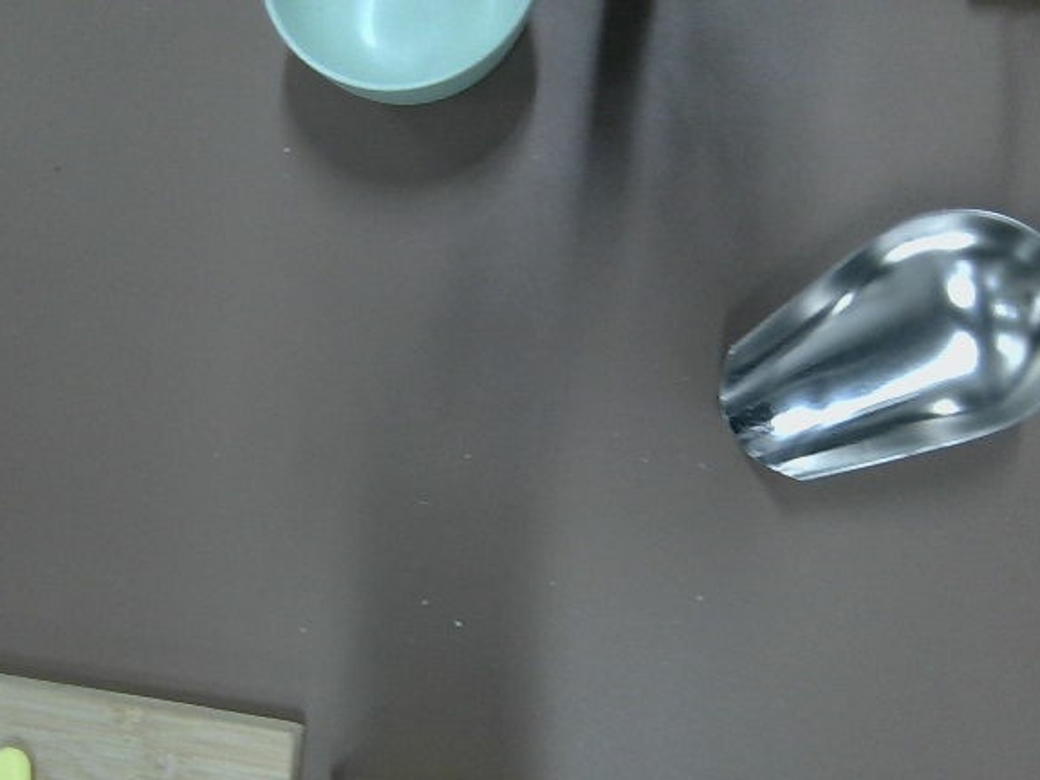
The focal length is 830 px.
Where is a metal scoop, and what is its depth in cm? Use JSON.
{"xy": [914, 351], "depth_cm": 37.7}
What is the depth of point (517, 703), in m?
0.413
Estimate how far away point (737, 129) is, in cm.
42.0
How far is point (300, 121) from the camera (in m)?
0.450
